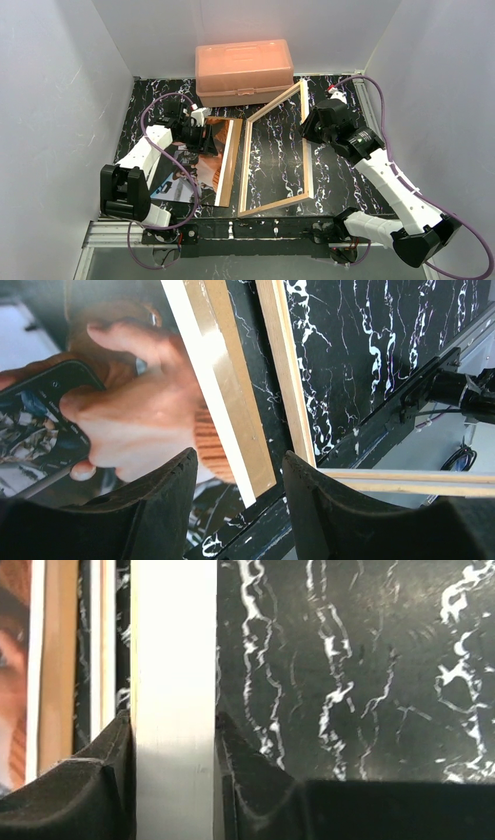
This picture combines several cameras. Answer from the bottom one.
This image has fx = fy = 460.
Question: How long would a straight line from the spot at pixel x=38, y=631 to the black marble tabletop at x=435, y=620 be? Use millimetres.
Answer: 362 mm

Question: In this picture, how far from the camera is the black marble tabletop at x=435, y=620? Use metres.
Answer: 0.344 m

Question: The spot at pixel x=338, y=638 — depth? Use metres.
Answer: 0.365 m

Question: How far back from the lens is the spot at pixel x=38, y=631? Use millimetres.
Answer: 441 mm

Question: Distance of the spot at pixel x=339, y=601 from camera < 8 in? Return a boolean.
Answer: False

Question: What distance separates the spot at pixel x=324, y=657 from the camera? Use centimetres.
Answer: 37.0 cm

